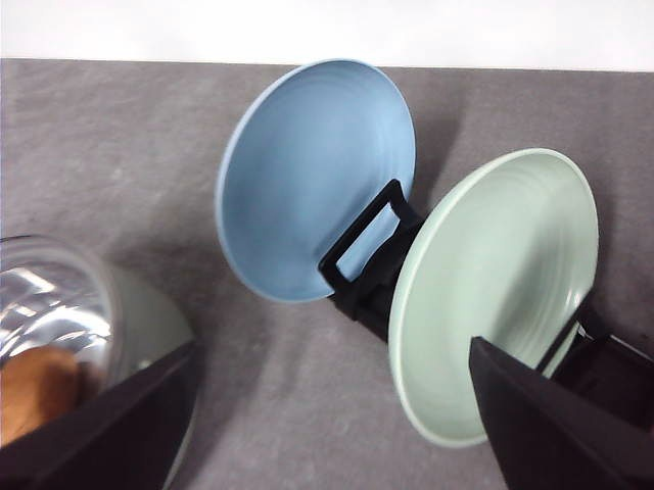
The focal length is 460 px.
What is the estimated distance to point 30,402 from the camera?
0.354 meters

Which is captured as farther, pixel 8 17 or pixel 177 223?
pixel 8 17

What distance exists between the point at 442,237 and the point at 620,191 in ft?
0.860

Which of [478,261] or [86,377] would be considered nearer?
[478,261]

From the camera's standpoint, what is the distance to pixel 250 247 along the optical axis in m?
0.359

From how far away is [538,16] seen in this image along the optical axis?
1.561ft

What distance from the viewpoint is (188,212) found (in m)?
0.544

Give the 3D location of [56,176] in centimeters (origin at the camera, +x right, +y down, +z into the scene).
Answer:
(-37.7, -9.2, 62.8)

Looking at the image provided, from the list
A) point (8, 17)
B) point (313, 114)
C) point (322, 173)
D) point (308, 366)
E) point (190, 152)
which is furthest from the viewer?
point (8, 17)

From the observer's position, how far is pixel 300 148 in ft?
1.223

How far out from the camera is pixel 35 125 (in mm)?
696

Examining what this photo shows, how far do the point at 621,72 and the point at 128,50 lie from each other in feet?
2.188

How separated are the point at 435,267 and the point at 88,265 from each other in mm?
264

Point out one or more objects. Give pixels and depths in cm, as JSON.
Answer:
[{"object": "green plate", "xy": [501, 287], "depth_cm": 33.7}]

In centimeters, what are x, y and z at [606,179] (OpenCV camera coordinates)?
(25.6, -6.1, 44.0)

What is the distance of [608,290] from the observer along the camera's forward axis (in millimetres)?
392

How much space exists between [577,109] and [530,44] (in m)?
0.089

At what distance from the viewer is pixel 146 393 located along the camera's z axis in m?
0.094
